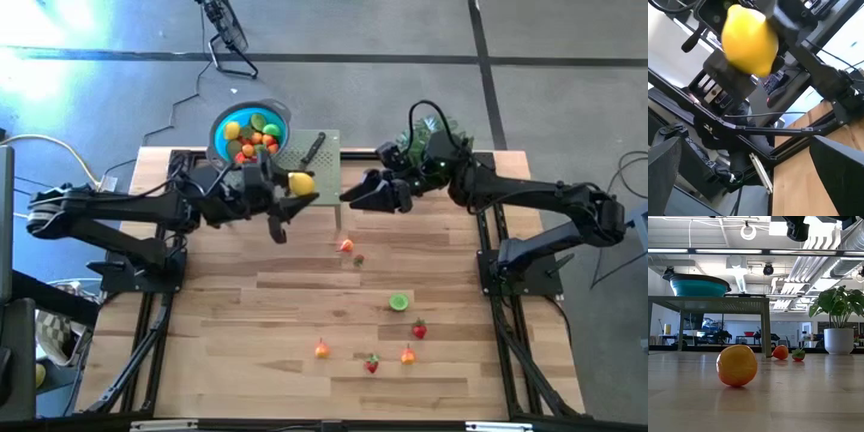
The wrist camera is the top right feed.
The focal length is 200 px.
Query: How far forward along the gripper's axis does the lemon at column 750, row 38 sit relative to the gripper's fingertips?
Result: ~5.2cm.
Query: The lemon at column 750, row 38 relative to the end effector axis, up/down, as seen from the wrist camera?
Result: Up 5.4cm.
